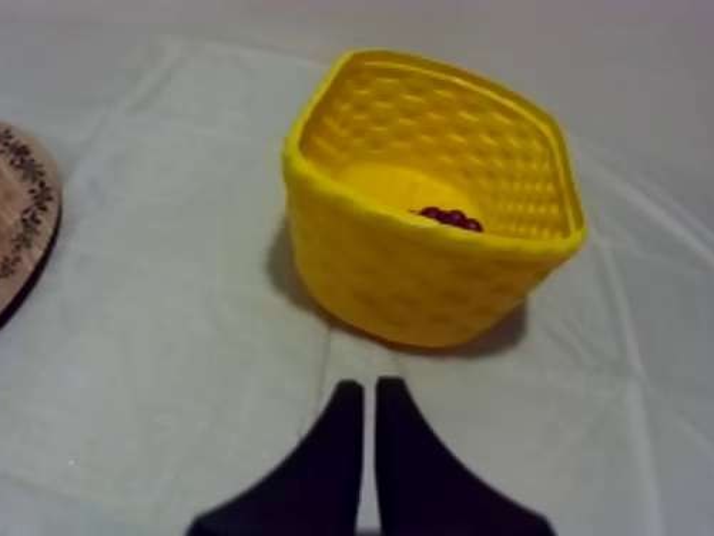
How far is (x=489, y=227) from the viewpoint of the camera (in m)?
0.440

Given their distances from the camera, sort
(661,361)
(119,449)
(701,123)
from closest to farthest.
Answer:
1. (119,449)
2. (661,361)
3. (701,123)

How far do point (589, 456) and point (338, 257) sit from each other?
19.9 centimetres

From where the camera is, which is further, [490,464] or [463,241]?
[490,464]

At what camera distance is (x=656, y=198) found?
565 millimetres

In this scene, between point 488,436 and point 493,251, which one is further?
point 488,436

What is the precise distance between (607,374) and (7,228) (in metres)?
0.439

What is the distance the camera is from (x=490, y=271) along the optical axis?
0.281m

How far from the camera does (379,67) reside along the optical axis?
0.415 m

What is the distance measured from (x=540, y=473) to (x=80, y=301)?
0.298 metres

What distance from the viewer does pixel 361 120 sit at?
0.443m

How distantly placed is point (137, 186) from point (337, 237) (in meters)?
0.198

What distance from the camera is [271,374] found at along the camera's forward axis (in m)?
0.311

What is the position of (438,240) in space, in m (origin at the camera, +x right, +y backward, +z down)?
(0.039, -0.267, -0.013)

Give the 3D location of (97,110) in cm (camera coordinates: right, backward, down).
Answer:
(-24.3, -46.1, -14.5)

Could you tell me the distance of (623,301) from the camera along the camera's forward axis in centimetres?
42.6

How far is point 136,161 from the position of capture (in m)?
0.421

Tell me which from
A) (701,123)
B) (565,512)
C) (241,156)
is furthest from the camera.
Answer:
(701,123)

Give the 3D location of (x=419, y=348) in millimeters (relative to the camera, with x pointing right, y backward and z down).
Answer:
(40, -348, 51)

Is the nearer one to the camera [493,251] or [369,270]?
[493,251]

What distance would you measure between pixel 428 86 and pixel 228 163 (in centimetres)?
17.4

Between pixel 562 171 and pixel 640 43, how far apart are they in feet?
1.088

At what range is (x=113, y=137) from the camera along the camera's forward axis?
1.430 ft
